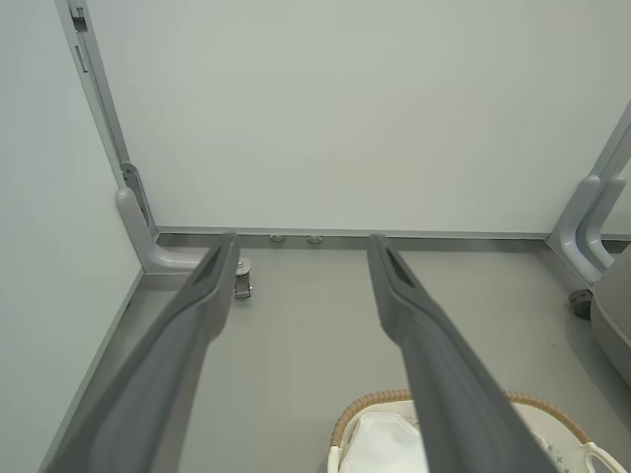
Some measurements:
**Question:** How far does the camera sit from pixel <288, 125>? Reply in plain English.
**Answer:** 22.9 inches or so.

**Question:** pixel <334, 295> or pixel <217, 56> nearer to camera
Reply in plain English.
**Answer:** Pixel <217, 56>, by the look of it.

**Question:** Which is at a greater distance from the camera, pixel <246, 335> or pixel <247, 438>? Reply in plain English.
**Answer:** I think pixel <246, 335>.

